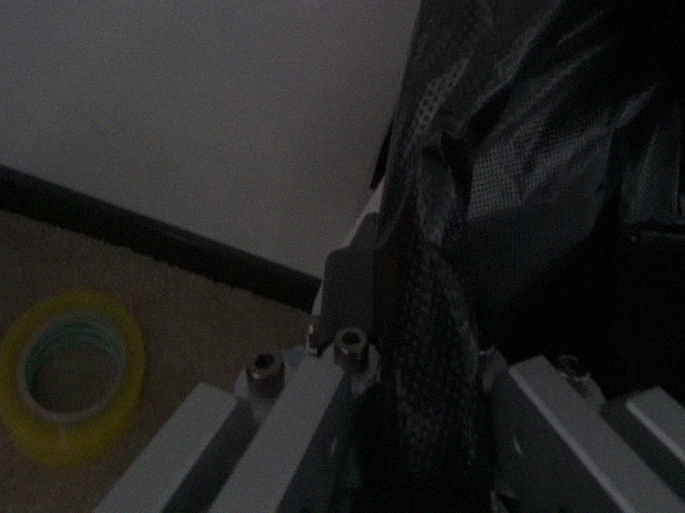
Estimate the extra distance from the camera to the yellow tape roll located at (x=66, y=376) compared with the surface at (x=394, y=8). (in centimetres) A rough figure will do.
8
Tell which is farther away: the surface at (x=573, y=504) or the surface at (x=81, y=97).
surface at (x=81, y=97)
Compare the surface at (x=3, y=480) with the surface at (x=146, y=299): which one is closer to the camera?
surface at (x=3, y=480)
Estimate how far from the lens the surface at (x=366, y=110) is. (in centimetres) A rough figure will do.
42
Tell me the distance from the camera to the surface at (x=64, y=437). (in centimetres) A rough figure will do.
38
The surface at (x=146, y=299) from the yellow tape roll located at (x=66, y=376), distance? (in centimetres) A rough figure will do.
10
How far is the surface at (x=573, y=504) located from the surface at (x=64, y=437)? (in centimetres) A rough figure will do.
43
